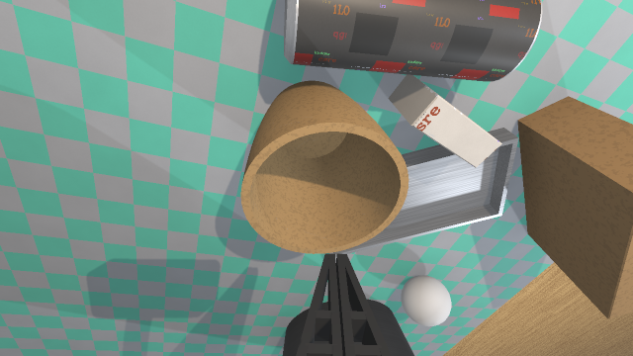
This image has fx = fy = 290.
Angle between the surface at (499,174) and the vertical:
2°
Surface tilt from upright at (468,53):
73°
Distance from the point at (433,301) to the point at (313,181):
21.3 centimeters
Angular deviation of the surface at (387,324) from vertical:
9°
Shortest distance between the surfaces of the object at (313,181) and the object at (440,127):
2.0 centimeters
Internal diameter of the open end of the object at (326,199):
7.9 centimeters
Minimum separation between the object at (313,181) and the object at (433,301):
19.2 centimeters
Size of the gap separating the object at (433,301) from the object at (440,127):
17.9 centimeters
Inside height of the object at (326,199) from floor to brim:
8.8 centimeters
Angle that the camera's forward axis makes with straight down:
37°
